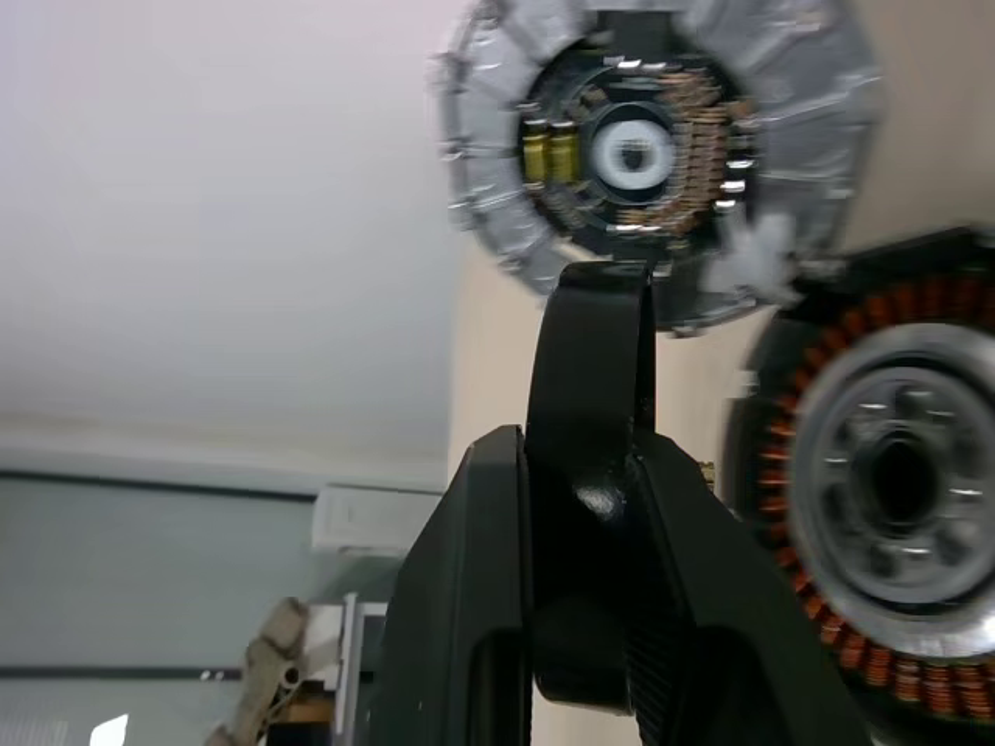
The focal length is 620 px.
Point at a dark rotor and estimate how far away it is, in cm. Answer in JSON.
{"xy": [900, 482], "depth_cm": 11.5}
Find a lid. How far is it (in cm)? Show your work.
Location: (653, 148)
Endpoints: (448, 166), (858, 166)
Size in the image = 858 − 448 = 410 px
Real size ≈ 8.4 cm
Distance from the camera = focal length × real size ÷ size in the image = 620 × 8.4 ÷ 410 = 12.7 cm
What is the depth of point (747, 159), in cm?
12.1
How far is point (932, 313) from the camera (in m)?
0.113
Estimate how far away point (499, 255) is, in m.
0.150
